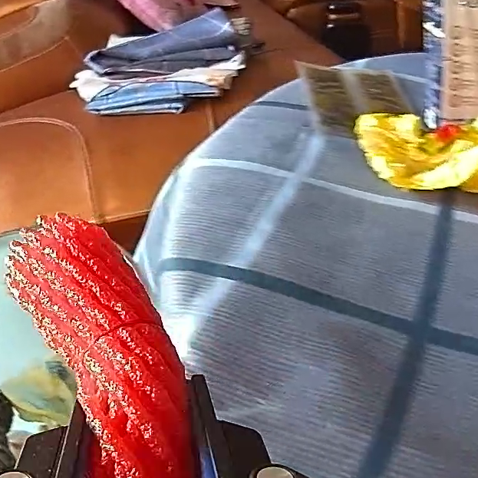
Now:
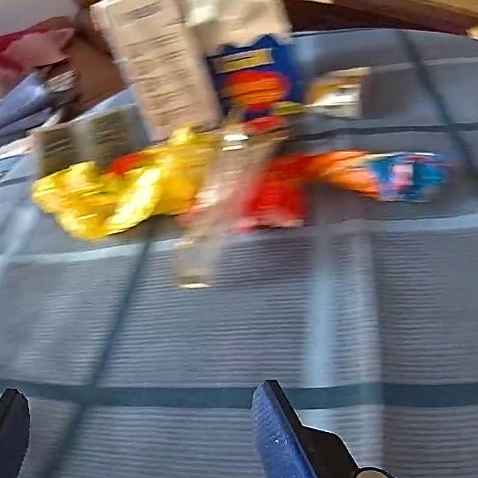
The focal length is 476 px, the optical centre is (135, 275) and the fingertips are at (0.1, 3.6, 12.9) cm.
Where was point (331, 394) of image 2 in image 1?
out of view
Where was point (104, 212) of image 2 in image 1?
[413, 167]
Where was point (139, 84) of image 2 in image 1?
[449, 63]
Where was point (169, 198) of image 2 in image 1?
out of view
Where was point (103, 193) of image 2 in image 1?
[421, 149]
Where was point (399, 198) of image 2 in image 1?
out of view
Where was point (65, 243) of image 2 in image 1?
[366, 182]
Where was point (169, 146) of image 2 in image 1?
[475, 129]
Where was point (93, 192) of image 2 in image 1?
[414, 145]
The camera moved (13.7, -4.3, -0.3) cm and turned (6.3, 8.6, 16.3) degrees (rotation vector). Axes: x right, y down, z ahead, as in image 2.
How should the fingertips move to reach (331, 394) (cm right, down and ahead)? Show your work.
Same point in image 1: out of view, so can't triangulate
Depth by eye ≈ 17.8 cm
Right of the camera ≈ 8.0 cm
Down from the camera ≈ 4.9 cm
From the fingertips = (right, down, depth) - fingertips = (8.0, 4.9, 17.8) - (0.1, 3.6, 12.9) = (7.9, 1.3, 4.9) cm
Between the fingers? no
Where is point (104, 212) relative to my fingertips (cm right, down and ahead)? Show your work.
Same point in image 1: (413, 167)
Lens distortion: too large to triangulate
Depth by eye ≈ 29.7 cm
Right of the camera = (x - centre x) × depth / focal length = (104 - 135) × 29.7 / 476 = -1.9 cm
Down from the camera = (y - centre y) × depth / focal length = (212 - 275) × 29.7 / 476 = -3.9 cm
From the fingertips = (right, down, depth) - fingertips = (-1.9, -3.9, 29.7) - (0.1, 3.6, 12.9) = (-2.0, -7.5, 16.8) cm
Between the fingers? no
